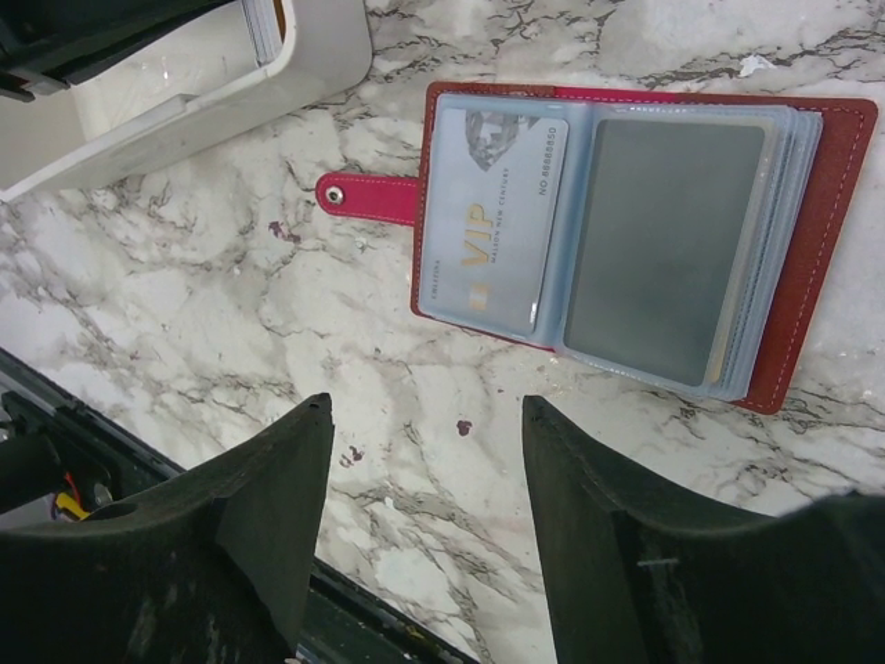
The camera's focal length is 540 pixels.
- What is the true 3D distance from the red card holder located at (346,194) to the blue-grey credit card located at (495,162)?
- 0.083 m
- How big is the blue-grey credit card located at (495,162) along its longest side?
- 0.088 m
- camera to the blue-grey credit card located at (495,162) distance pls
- 0.216 m
